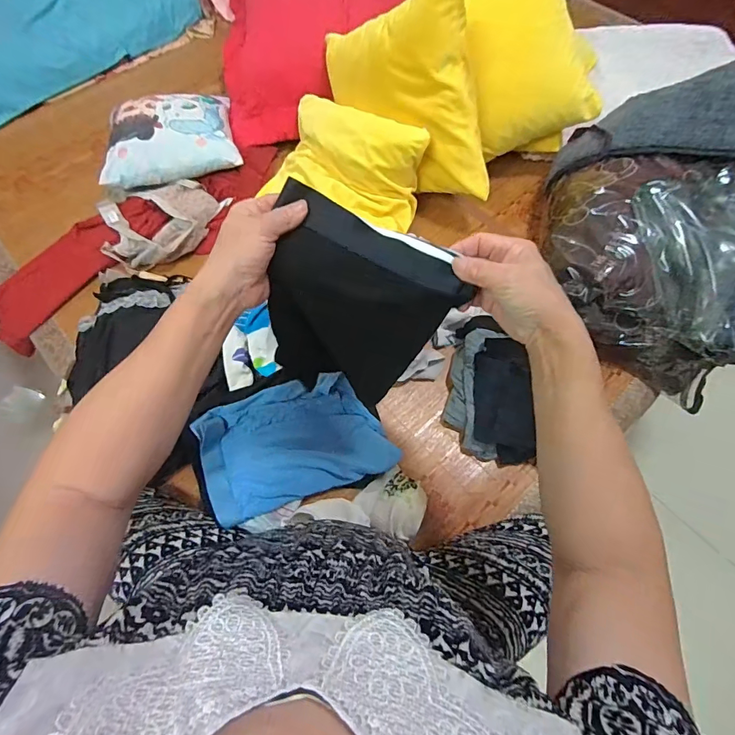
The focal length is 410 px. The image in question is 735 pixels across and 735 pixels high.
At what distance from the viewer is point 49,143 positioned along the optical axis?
1.00m

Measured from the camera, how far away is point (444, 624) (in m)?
0.30

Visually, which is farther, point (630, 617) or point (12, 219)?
point (12, 219)

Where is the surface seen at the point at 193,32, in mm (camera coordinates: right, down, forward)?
(-506, -967, 1157)

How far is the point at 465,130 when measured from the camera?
762mm

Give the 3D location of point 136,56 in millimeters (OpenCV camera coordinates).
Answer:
(-645, -867, 1106)

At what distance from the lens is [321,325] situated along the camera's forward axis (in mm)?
483

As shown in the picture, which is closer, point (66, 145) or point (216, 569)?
point (216, 569)

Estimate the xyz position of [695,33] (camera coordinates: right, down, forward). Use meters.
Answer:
(0.755, -0.772, 0.991)

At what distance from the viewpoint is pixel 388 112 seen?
78.4 cm

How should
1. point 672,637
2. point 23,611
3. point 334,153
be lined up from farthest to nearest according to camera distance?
point 334,153
point 672,637
point 23,611

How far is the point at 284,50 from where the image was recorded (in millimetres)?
936

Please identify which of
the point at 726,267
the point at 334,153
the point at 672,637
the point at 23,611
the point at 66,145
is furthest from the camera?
the point at 66,145

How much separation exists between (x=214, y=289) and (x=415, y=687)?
31.7cm

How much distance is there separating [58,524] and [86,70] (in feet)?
4.40

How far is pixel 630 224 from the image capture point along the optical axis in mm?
693

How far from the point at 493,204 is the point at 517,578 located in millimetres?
762

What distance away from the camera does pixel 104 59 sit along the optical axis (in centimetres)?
108.7

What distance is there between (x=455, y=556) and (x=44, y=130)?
1.37 metres

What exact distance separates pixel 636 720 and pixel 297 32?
122.8cm

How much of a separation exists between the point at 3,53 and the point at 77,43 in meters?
0.18

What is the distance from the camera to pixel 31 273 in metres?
0.81
